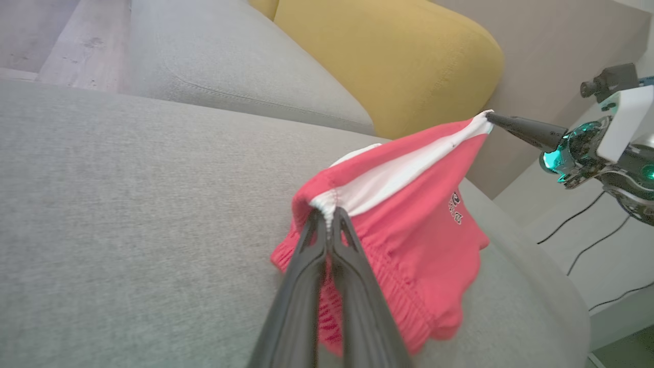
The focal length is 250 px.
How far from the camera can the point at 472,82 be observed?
690 mm

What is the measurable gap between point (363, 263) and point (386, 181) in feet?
0.219

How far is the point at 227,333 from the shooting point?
12.6 centimetres

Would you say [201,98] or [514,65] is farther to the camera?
[514,65]

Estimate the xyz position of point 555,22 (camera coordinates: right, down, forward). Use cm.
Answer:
(65.1, -49.3, 66.7)

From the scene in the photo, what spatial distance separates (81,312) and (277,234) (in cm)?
11.1

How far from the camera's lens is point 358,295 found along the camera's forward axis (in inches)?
2.61

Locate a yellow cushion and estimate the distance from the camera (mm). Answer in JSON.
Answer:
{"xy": [389, 56], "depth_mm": 751}

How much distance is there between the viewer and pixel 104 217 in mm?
139

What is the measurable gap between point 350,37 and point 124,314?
0.999 metres

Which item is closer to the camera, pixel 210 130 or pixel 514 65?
pixel 210 130

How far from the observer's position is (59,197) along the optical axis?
0.445 ft

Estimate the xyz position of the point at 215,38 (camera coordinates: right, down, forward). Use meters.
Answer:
(-0.250, -0.354, 0.550)

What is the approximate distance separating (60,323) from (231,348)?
0.074 metres

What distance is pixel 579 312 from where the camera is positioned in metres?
0.372

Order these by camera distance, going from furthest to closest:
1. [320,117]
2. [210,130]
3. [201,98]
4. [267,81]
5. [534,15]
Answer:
1. [534,15]
2. [320,117]
3. [267,81]
4. [201,98]
5. [210,130]

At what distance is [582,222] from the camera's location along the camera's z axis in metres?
0.798

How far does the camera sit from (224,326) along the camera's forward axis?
12.8 cm
